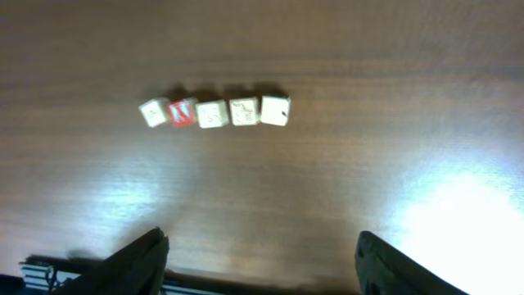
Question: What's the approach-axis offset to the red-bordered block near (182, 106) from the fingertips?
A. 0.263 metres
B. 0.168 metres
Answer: A. 0.263 metres

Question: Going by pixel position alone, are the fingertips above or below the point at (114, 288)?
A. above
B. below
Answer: A. above

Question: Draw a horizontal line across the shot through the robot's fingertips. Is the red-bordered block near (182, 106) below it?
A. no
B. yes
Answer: A. no

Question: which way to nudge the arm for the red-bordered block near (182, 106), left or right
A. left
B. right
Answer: A. left

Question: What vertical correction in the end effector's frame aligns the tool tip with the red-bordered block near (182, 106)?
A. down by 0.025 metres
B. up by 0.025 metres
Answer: A. down by 0.025 metres

